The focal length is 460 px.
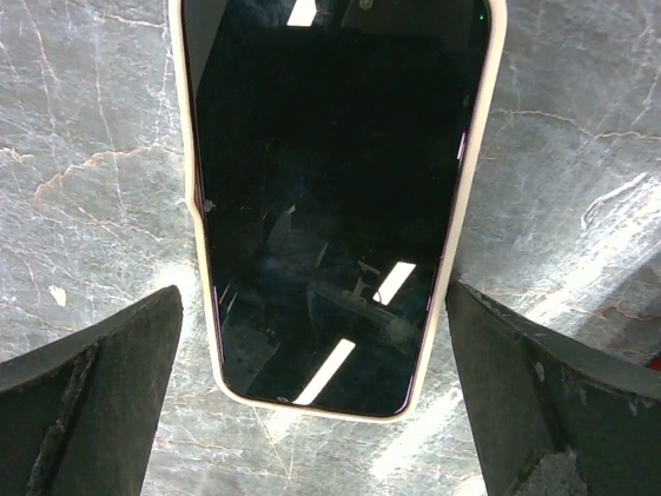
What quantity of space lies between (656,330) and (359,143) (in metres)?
0.116

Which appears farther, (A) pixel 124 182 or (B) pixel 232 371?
(B) pixel 232 371

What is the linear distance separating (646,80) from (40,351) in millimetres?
148

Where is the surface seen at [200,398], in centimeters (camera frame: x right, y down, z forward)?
(-5.6, 6.5, 19.8)

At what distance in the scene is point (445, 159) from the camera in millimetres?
120

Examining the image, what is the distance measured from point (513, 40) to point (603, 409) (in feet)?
0.270

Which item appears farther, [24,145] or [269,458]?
[269,458]

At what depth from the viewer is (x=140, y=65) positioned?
0.120 m

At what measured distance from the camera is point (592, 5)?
10.2 cm

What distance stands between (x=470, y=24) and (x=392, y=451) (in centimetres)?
17.2

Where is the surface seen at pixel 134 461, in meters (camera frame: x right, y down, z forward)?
(-0.048, 0.052, 0.112)

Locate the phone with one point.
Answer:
(334, 178)

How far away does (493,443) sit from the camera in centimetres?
11.3

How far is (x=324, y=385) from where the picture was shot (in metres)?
0.169

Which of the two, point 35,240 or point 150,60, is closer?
point 150,60

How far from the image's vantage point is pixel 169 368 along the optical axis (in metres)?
0.139

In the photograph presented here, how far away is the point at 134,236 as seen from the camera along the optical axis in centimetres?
15.2

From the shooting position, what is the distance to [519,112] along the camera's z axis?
4.61 inches
